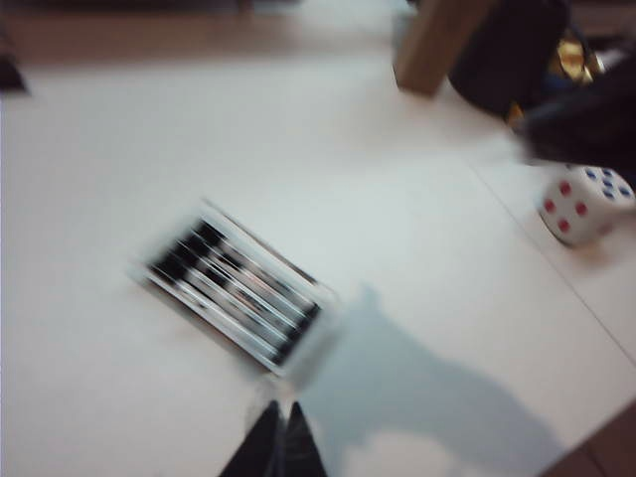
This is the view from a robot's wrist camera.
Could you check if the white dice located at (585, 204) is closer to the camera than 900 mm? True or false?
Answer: true
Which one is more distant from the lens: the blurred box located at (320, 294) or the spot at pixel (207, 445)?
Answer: the blurred box located at (320, 294)
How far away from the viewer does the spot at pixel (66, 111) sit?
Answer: ~483 mm
